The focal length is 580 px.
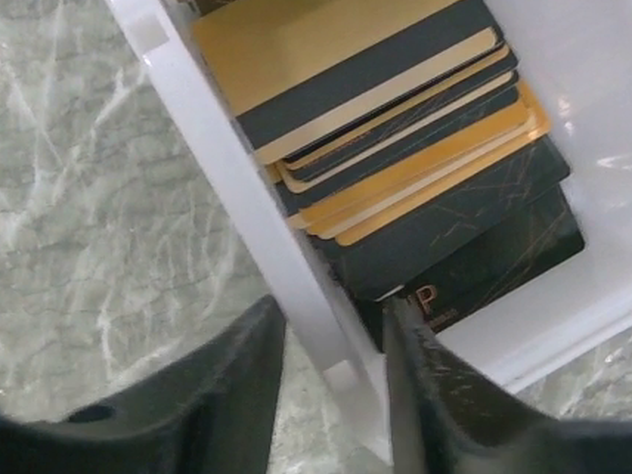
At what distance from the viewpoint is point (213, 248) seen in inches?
8.35

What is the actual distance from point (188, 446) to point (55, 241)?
0.147 meters

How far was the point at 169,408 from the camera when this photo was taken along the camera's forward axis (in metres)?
0.081

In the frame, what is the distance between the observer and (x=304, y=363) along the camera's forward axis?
0.220 m

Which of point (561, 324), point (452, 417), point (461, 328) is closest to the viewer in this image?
point (452, 417)

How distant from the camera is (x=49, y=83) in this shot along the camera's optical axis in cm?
20.1

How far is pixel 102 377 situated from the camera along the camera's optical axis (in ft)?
0.705

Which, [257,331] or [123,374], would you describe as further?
[123,374]

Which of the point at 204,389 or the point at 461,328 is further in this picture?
the point at 461,328

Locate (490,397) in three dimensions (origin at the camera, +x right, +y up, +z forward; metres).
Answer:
(0.026, -0.024, 0.083)

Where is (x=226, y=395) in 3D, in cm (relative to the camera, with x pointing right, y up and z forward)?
(-1.6, -2.8, 10.3)

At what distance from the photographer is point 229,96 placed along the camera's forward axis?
0.599 feet

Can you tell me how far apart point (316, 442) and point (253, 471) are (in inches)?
3.91

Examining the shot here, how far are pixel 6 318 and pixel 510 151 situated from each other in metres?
0.184

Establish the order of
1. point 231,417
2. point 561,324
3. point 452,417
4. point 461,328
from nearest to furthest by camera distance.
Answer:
point 452,417, point 231,417, point 561,324, point 461,328

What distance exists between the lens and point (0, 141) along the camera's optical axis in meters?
0.202

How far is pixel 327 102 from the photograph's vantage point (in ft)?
0.599

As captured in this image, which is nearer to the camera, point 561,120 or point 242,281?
point 561,120

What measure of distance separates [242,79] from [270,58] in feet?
0.036

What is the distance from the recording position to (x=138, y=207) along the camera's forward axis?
0.208 metres

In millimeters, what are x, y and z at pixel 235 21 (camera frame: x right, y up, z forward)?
(-25, 68, 184)

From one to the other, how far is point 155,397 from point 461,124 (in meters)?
0.138

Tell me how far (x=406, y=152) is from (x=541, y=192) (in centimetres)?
5.1
